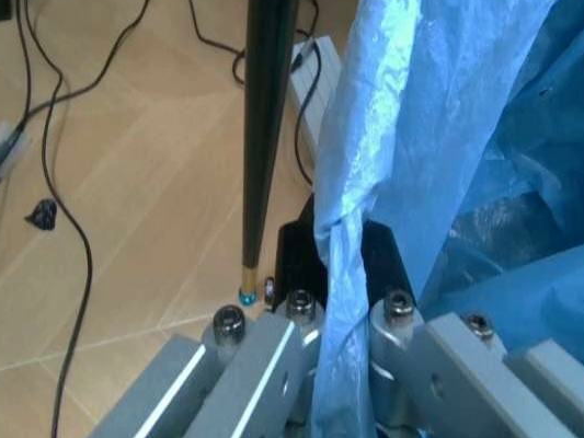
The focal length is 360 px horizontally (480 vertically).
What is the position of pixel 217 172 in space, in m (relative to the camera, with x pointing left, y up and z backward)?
(0.153, 0.074, -0.741)

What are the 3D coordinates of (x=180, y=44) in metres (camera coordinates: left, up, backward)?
(0.271, 0.322, -0.863)

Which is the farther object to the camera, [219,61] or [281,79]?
[219,61]

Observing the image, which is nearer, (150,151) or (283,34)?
(283,34)

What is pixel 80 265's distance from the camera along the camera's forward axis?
65.1 centimetres

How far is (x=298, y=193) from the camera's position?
2.418 feet

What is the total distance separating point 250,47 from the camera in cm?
32.8

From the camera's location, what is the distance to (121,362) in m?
0.601

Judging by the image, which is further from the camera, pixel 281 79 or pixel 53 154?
pixel 53 154

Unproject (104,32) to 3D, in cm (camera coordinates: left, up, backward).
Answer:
(45.3, 34.1, -85.8)

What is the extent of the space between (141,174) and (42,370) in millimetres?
309

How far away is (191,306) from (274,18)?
45.0cm

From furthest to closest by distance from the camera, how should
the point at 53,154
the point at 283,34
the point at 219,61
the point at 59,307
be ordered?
the point at 219,61
the point at 53,154
the point at 59,307
the point at 283,34

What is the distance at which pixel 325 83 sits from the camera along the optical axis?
797 mm

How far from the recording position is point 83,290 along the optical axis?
0.636 metres

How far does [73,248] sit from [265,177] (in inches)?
17.39

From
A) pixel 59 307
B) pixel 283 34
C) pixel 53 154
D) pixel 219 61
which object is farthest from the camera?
pixel 219 61

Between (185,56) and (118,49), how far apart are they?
157mm

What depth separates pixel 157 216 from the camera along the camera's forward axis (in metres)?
0.697

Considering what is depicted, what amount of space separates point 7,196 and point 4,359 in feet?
0.795

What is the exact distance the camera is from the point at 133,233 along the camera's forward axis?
681 millimetres

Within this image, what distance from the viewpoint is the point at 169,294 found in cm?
64.5

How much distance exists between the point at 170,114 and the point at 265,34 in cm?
53.4
